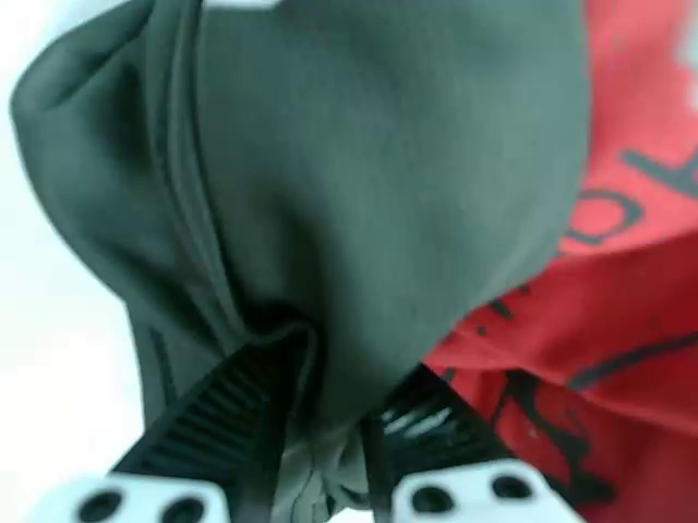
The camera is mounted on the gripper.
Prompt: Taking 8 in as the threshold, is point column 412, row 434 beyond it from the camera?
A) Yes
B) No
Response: B

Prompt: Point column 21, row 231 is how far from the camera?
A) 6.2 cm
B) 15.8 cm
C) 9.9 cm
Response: B

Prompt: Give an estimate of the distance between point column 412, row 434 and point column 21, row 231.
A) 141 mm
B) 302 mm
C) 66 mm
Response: A

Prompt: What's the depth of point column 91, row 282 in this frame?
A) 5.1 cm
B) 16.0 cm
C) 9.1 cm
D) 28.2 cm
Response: B

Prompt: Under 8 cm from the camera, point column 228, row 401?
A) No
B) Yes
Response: A

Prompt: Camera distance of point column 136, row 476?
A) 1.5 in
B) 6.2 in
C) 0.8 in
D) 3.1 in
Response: D

